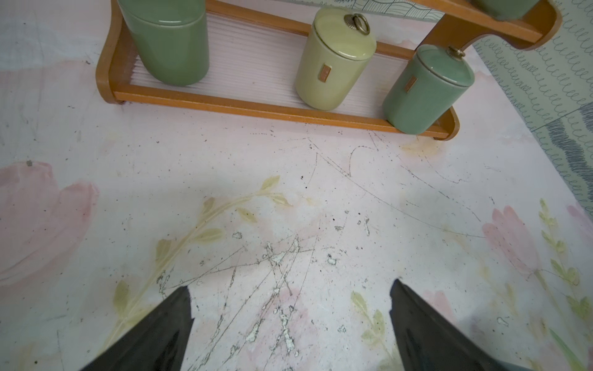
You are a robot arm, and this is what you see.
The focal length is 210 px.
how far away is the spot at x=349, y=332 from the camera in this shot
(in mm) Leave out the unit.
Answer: 221
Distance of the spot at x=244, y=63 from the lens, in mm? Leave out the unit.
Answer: 301
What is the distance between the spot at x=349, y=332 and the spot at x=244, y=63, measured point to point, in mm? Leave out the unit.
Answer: 345
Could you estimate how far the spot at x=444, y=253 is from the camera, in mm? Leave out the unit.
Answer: 290
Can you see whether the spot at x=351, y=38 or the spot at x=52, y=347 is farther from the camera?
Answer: spot at x=351, y=38
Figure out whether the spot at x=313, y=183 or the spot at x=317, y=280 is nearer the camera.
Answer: spot at x=317, y=280
